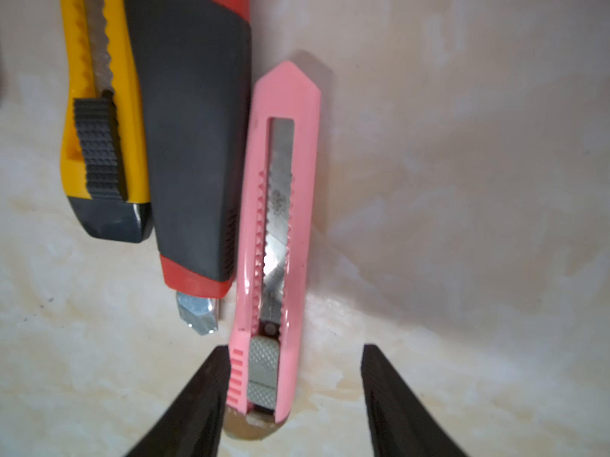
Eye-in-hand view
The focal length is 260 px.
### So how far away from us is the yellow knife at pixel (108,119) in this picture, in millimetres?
about 85 millimetres

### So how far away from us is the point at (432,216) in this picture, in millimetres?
about 98 millimetres

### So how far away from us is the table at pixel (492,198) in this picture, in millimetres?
about 94 millimetres

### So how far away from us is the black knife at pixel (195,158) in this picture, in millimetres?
about 88 millimetres

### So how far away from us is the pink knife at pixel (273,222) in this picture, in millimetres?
about 101 millimetres

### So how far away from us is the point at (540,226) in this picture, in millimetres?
about 95 millimetres

